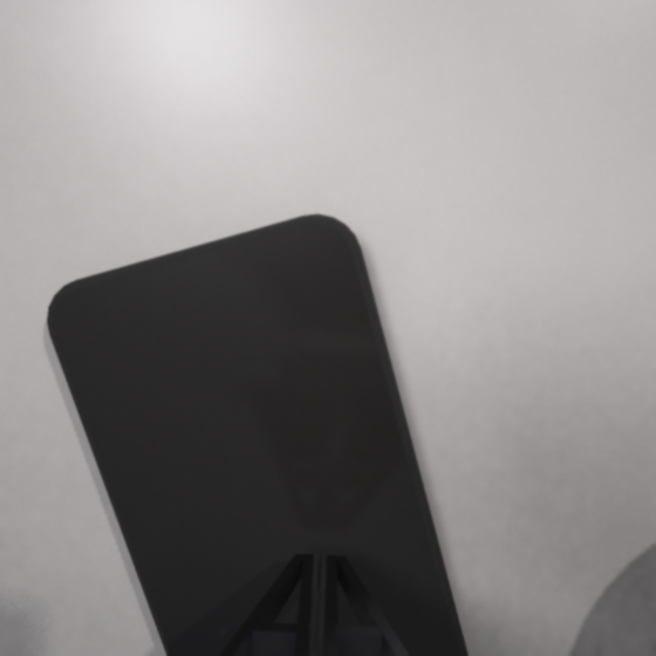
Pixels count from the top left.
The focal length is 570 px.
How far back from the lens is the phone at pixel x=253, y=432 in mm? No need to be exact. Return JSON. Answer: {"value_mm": 122}
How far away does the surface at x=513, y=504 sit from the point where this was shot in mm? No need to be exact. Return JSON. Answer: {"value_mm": 131}
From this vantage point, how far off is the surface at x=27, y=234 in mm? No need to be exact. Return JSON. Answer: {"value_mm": 124}
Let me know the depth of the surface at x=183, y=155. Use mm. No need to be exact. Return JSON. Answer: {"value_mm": 120}
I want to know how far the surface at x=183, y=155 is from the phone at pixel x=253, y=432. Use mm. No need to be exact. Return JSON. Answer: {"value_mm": 60}
